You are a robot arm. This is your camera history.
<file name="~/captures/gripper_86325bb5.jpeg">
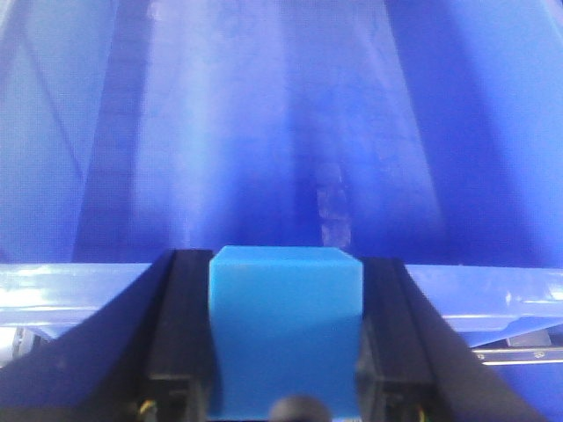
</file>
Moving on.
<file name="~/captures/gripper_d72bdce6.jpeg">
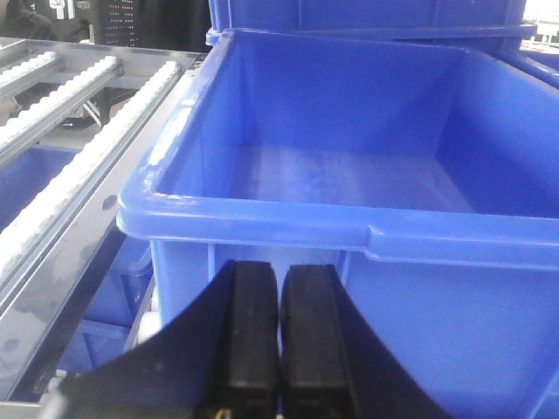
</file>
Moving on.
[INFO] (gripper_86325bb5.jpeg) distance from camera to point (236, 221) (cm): 36.1
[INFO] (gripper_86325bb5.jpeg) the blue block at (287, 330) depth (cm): 9.3
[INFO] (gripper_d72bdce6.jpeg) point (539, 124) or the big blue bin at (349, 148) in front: point (539, 124)
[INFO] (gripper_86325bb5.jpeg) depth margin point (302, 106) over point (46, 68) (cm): 17.8
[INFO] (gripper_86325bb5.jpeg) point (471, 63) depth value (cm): 37.3
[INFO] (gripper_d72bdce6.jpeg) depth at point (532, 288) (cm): 22.4
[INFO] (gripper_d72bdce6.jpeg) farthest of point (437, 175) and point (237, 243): point (437, 175)
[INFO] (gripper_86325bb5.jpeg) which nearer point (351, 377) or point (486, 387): point (486, 387)
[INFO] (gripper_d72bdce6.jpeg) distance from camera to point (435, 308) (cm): 23.3
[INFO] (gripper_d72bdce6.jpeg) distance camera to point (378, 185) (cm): 58.4
